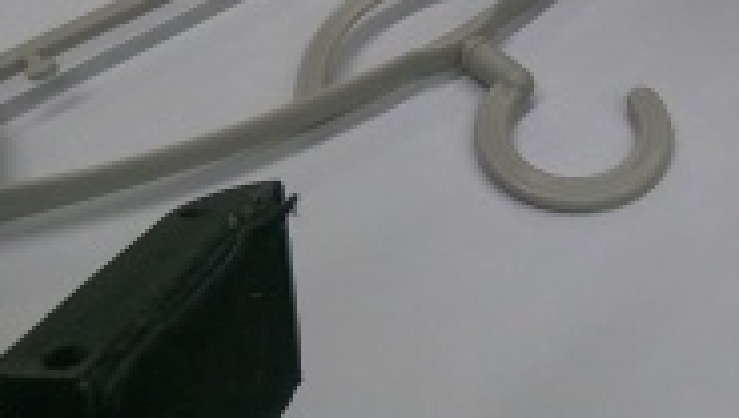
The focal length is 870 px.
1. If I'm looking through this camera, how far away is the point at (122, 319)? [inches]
3.0 in
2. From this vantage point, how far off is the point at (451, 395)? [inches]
9.1 in
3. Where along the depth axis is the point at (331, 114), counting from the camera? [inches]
11.8 in
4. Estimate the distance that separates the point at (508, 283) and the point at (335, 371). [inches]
2.1 in
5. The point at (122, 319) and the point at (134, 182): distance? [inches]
8.7 in
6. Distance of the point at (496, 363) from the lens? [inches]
9.2 in
